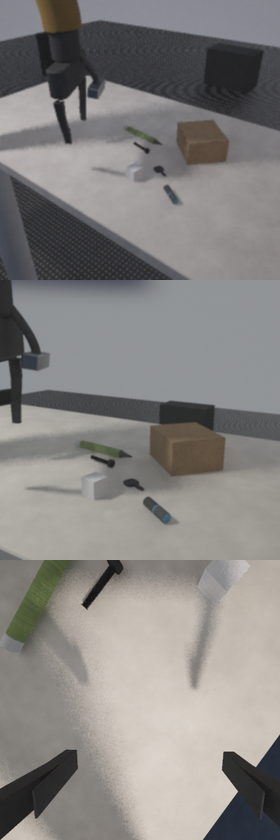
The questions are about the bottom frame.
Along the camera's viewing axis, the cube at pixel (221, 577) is 127 millimeters out.
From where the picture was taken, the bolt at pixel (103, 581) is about 156 millimeters away.
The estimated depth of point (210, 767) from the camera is 182 millimeters.
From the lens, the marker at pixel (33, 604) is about 164 millimeters away.
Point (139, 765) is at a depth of 193 millimeters.
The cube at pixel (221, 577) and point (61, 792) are 299 millimeters apart.
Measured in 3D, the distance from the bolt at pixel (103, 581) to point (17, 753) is 225 millimeters.
